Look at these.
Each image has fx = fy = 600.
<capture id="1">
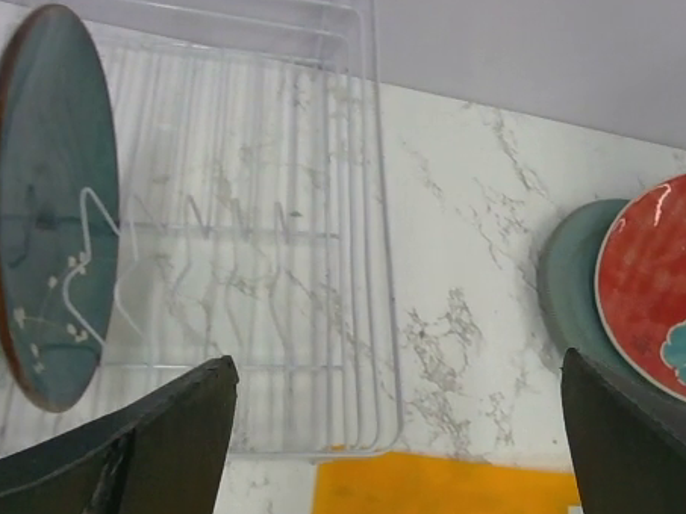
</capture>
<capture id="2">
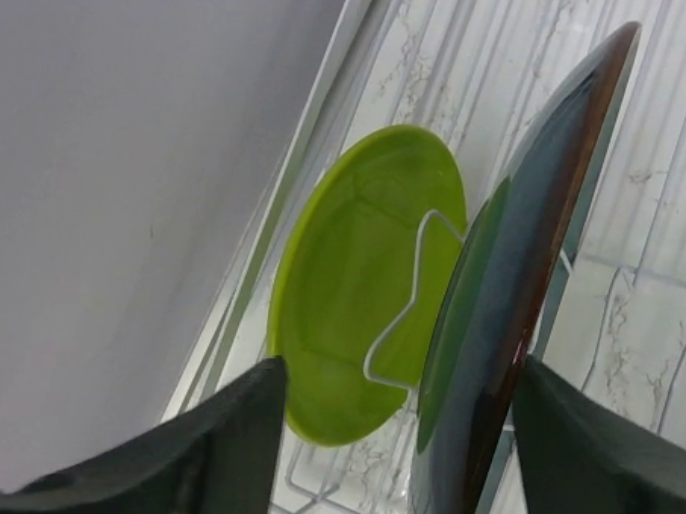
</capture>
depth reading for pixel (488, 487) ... 12.1 cm
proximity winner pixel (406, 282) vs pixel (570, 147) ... Pixel (570, 147)
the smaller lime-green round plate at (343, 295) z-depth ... 25.9 cm
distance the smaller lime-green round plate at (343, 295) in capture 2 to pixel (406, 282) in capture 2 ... 4.1 cm
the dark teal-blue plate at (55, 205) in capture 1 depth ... 33.3 cm
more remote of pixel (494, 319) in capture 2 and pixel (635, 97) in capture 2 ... Pixel (635, 97) in capture 2
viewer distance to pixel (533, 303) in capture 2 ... 11.3 cm
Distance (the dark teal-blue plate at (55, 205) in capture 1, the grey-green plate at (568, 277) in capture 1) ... 39.5 cm
